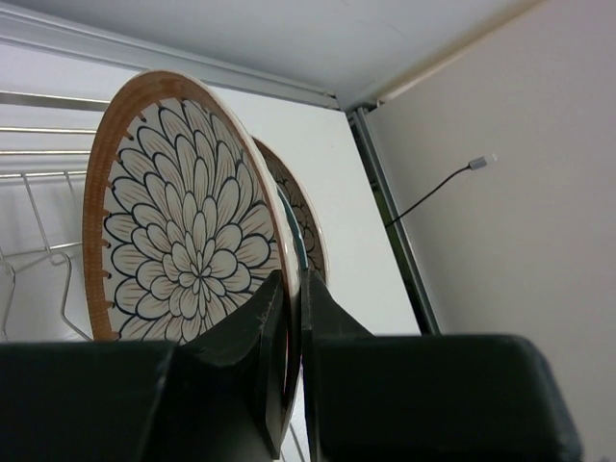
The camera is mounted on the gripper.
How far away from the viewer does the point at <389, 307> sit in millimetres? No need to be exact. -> approx. 672 millimeters
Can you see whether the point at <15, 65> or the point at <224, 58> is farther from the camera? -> the point at <224, 58>
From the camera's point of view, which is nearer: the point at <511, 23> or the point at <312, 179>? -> the point at <312, 179>
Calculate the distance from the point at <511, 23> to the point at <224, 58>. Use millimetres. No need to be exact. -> approx. 572 millimeters
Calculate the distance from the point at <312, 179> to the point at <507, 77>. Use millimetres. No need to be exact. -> approx. 477 millimeters
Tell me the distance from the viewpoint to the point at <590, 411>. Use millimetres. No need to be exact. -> approx. 756 millimeters
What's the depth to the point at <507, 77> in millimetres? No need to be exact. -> approx. 756 millimeters
